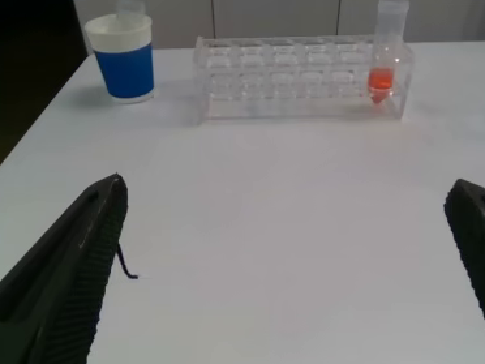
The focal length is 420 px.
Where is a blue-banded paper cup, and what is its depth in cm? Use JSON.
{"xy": [119, 37], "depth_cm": 47.7}
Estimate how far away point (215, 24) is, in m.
1.33
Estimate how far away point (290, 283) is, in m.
0.31
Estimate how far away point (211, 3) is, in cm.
128.5
